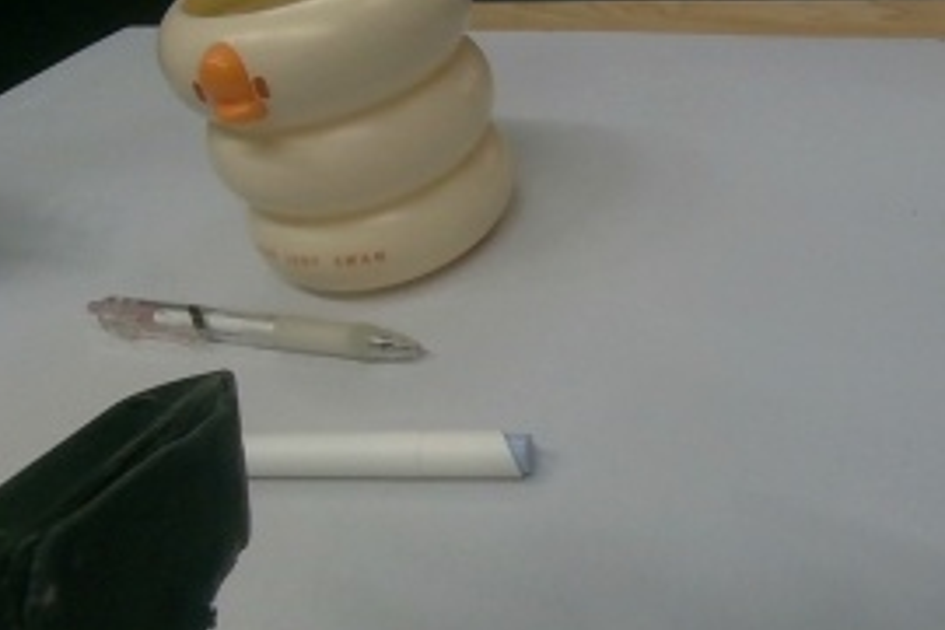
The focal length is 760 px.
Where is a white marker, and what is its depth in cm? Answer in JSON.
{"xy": [439, 456], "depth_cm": 20.2}
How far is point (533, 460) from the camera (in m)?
0.207
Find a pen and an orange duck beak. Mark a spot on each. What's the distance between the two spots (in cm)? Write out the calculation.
Pen: at (134, 316), depth ≈ 28.7 cm
Orange duck beak: at (236, 92), depth ≈ 21.5 cm
Offset across the image ≈ 9.0 cm
Depth offset = 28.7 − 21.5 = 7.2 cm
Total distance = √(offset across the image² + depth offset²) = √(9.0² + 7.2²) = 11.5 cm
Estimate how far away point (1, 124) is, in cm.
49.3
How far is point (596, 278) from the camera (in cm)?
25.9
